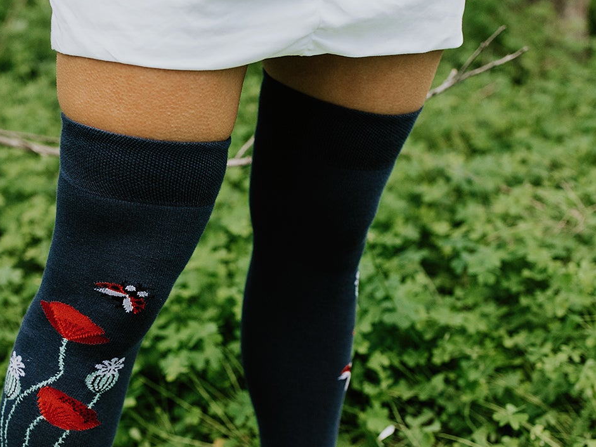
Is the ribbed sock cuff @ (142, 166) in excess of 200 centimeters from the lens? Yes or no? no
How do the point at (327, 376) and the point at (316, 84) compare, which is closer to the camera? For the point at (327, 376) versus the point at (316, 84), closer to the camera is the point at (316, 84).
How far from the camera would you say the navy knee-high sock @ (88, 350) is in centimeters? The distance between the camera and the navy knee-high sock @ (88, 350) comes out to 100.6 centimeters.
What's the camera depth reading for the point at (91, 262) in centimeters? The distance from the camera to the point at (91, 262) is 97.7 centimeters.
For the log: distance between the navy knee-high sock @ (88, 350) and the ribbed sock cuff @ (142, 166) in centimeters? As the crow flies, the navy knee-high sock @ (88, 350) to the ribbed sock cuff @ (142, 166) is 18.0 centimeters.
